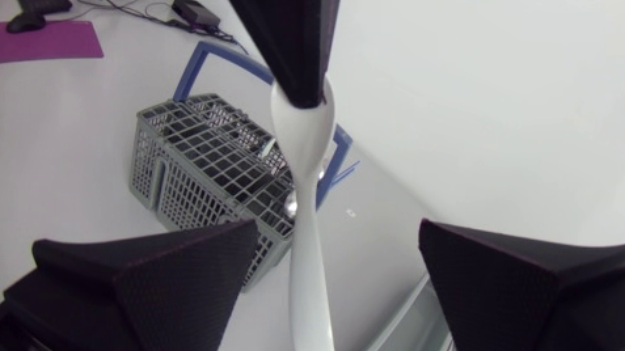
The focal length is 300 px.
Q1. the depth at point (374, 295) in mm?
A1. roughly 429 mm

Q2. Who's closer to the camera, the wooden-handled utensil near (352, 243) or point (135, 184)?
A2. I'd need a view that shows the wooden-handled utensil, and this one doesn't.

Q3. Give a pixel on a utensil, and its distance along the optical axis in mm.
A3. (305, 212), 113 mm

